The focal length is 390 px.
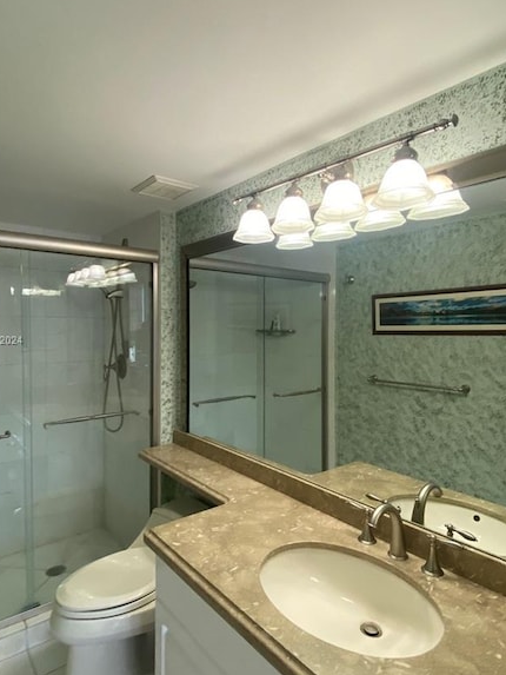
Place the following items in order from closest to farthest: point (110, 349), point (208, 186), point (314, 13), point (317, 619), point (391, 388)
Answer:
point (314, 13) → point (317, 619) → point (391, 388) → point (208, 186) → point (110, 349)

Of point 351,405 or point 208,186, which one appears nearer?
point 351,405

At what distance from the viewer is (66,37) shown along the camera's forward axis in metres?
0.96

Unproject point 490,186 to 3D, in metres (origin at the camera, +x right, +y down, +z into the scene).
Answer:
(0.66, -0.42, 1.10)

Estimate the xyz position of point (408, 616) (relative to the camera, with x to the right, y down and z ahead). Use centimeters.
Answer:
(40, 72, 101)

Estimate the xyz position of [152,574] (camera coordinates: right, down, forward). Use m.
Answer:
(-0.45, 1.04, 1.70)

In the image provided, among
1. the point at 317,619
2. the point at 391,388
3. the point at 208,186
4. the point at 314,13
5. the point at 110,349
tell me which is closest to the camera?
the point at 314,13

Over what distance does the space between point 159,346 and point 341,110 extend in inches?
62.0

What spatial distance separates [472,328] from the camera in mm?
1135

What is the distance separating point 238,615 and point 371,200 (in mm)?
1244

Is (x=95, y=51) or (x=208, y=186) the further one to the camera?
(x=208, y=186)

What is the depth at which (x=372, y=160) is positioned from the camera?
4.52 ft

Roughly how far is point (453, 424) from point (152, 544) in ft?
3.29

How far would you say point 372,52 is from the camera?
3.33 feet

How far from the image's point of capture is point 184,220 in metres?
2.32

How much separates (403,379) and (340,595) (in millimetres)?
679

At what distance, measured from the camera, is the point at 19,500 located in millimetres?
2474

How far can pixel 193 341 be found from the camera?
2300mm

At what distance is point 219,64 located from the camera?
1.06 m

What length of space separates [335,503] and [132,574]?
3.24 feet

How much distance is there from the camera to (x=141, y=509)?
2489mm

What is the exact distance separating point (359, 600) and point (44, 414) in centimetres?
229

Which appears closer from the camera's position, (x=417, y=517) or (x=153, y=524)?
(x=417, y=517)
